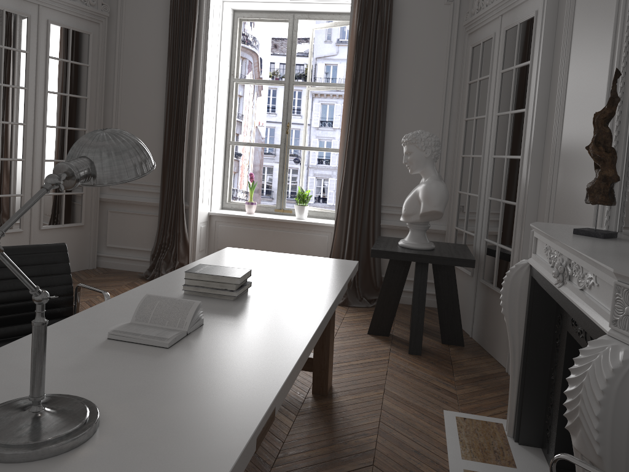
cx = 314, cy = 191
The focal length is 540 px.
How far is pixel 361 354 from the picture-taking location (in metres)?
3.93

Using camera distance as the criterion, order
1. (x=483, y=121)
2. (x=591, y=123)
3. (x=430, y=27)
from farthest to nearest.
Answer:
(x=430, y=27) → (x=483, y=121) → (x=591, y=123)

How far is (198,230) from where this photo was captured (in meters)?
5.87

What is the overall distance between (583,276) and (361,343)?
243 cm

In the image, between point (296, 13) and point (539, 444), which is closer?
point (539, 444)

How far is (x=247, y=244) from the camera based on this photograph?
6.10 metres

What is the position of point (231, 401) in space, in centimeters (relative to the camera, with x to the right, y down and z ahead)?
(-22, 56, 144)

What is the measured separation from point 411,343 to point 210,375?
2.70m

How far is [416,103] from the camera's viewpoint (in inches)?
210

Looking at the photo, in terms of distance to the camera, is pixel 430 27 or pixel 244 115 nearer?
pixel 430 27

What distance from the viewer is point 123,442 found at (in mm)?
1205

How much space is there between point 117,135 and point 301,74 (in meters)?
7.96

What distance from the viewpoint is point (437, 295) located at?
4.29m

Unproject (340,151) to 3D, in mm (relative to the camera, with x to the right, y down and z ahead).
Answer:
(259, -401, 5385)

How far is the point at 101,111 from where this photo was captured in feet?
19.2

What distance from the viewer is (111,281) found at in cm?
548

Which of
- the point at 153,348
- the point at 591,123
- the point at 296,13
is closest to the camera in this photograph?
the point at 153,348

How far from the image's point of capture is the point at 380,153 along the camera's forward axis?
17.5 ft

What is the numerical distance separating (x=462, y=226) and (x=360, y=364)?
176 cm

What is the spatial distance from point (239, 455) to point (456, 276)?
404 cm

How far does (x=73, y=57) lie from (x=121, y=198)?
153 cm

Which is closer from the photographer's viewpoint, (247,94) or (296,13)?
(296,13)

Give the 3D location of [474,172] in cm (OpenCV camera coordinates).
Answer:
(138, -17, 470)
